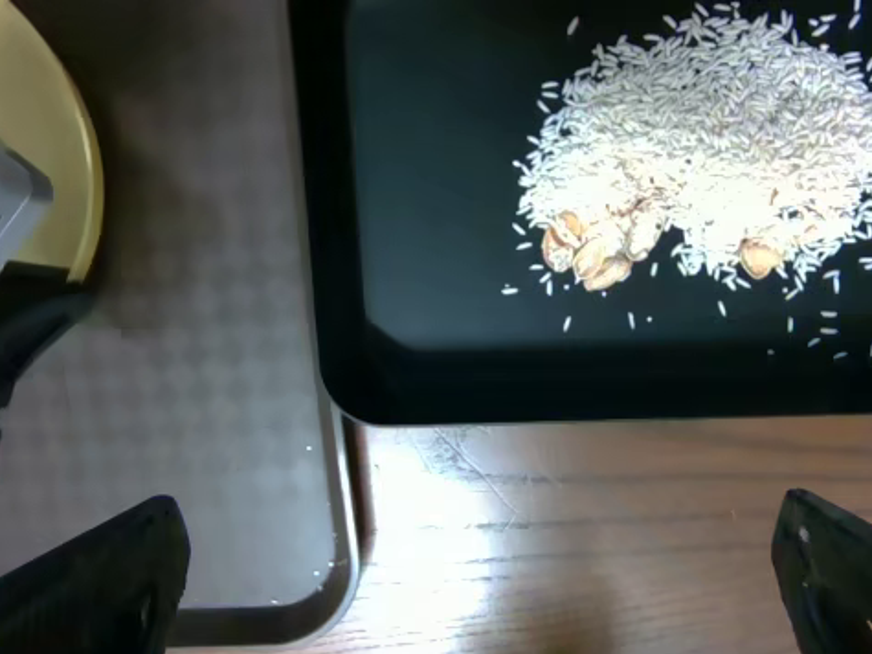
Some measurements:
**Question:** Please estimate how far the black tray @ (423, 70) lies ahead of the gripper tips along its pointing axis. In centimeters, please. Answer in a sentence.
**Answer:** To be level with the black tray @ (423, 70), the gripper must still advance 20.0 cm.

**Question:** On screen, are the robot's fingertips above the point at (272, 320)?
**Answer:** No.

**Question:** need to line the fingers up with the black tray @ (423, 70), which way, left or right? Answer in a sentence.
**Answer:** Relative to my fingers, the black tray @ (423, 70) is on my left.

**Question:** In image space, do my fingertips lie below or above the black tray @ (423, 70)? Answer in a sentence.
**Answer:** In the photo, the fingertips are below the black tray @ (423, 70).

